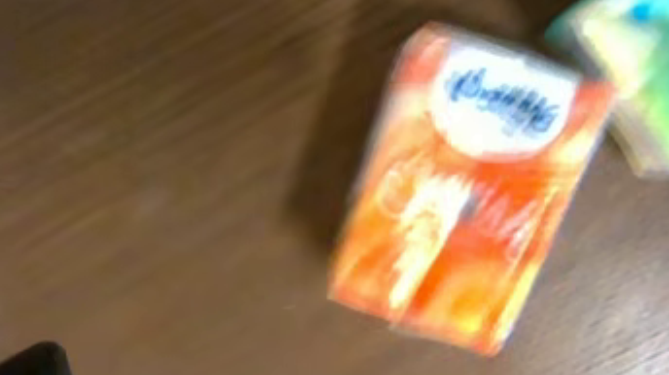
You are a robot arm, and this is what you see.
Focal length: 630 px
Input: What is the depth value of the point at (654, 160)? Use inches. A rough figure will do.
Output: 6 in.
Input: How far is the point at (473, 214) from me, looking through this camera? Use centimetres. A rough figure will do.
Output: 16 cm.
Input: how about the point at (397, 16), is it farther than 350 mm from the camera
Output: Nope.
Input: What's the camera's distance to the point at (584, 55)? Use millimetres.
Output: 159 mm.
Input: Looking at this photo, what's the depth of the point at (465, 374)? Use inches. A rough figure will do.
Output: 8 in.
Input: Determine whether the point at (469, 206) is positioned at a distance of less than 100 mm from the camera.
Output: Nope.
